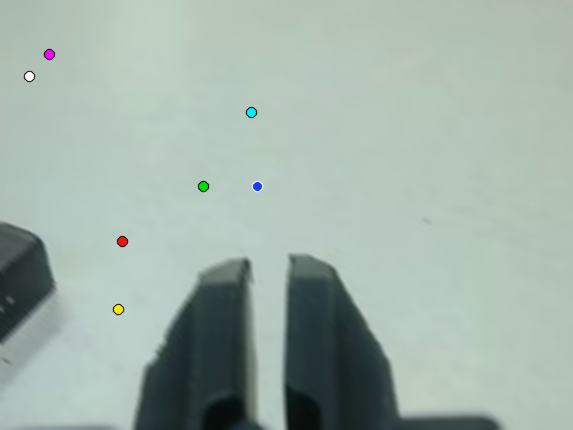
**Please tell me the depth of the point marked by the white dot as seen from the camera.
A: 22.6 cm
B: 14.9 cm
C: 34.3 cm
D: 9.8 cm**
C: 34.3 cm

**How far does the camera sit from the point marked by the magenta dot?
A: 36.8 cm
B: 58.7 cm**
A: 36.8 cm

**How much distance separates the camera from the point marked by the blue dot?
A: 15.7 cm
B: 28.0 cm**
B: 28.0 cm

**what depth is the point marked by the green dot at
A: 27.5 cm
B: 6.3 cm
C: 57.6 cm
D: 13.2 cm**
A: 27.5 cm

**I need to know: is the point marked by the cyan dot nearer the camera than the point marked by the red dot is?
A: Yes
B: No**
B: No

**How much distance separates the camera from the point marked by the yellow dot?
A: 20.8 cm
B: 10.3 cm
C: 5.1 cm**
A: 20.8 cm

